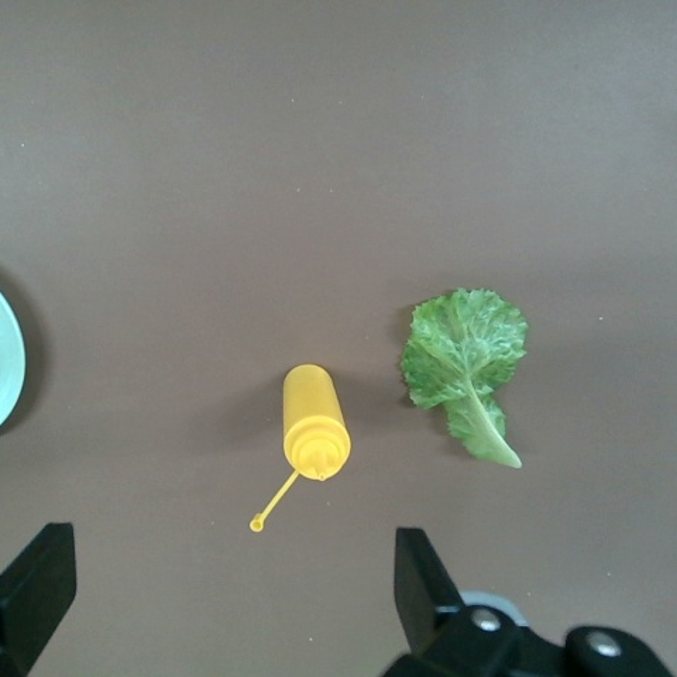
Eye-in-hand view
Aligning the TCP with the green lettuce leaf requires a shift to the right.
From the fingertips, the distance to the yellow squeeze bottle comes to 8.7 inches.
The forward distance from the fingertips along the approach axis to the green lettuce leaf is 13.1 inches.
